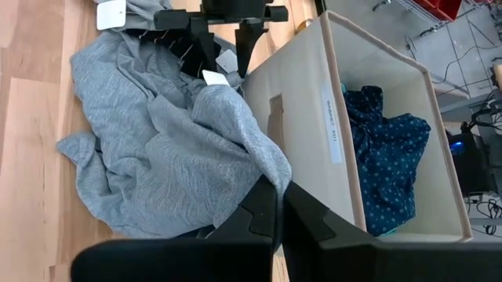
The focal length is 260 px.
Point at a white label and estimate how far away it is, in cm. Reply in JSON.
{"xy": [326, 93], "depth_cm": 28.4}
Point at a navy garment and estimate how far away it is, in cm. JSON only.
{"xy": [389, 139], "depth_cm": 36.7}
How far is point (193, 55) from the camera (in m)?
0.36
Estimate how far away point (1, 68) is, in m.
0.28
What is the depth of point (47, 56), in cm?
31.0
